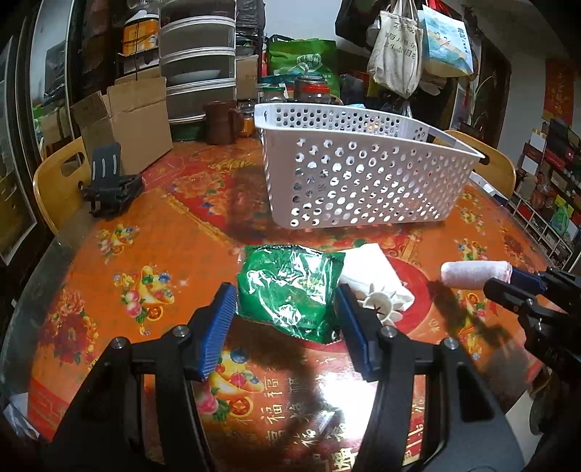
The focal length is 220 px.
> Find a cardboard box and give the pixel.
(127, 123)
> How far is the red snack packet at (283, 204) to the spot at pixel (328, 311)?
No red snack packet in view, so I can't say.
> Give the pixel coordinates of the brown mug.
(219, 121)
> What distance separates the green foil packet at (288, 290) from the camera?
4.6 inches
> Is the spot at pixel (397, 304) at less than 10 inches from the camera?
yep
